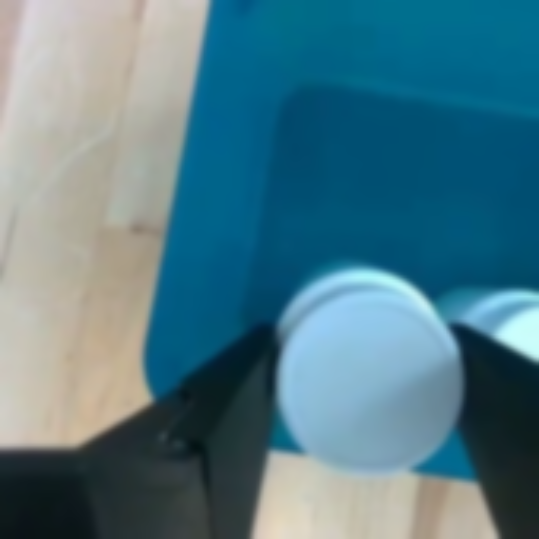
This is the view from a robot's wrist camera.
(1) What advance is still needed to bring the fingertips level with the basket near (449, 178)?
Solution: 8.8 cm
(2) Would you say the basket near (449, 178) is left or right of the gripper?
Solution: right
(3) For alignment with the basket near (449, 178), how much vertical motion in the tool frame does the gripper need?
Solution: up: 2.2 cm
